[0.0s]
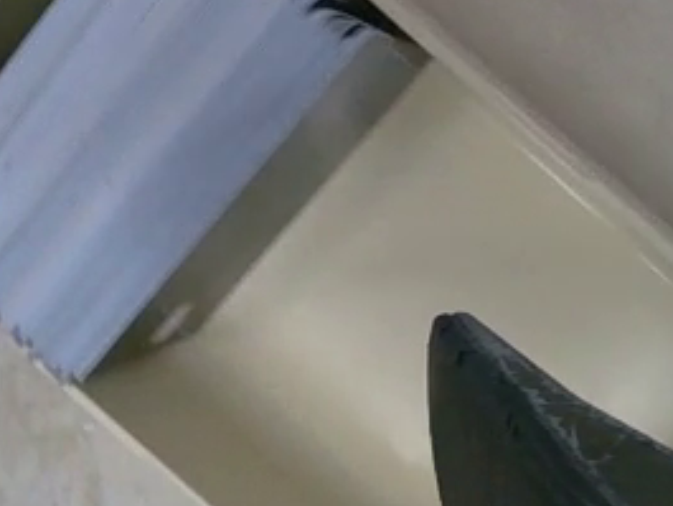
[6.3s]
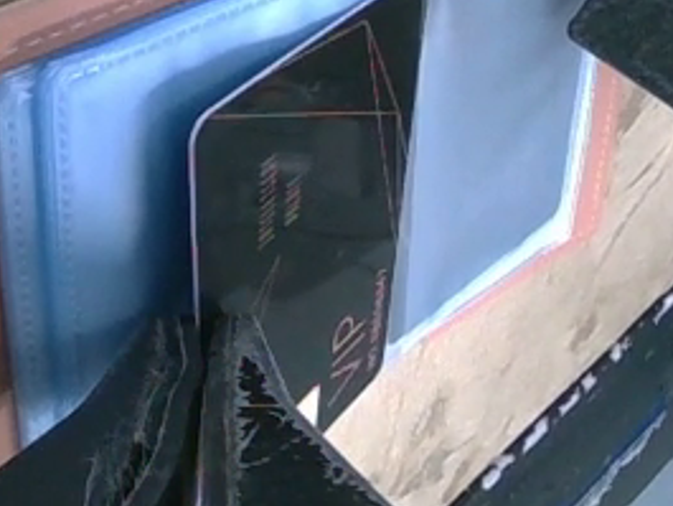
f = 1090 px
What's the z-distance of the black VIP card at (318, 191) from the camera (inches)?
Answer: about 6.4 inches
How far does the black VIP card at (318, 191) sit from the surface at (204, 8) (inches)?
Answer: about 1.5 inches
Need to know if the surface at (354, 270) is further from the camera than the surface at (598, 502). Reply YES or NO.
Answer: NO
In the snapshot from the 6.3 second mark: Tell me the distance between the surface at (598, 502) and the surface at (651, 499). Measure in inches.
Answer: about 3.5 inches
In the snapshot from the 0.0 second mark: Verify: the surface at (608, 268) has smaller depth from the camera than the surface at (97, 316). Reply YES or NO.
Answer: NO
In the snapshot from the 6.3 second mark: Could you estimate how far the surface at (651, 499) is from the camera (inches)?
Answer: about 18.9 inches
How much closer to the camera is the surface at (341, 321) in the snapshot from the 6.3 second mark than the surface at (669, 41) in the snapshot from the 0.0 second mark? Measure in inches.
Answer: 1.8 inches
